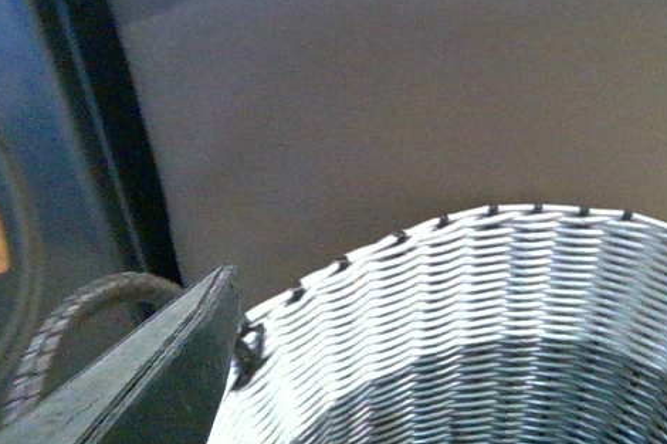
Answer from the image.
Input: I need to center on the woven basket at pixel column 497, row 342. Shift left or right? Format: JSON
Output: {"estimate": "right"}
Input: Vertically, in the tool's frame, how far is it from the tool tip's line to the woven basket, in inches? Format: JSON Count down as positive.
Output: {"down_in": 11.1}
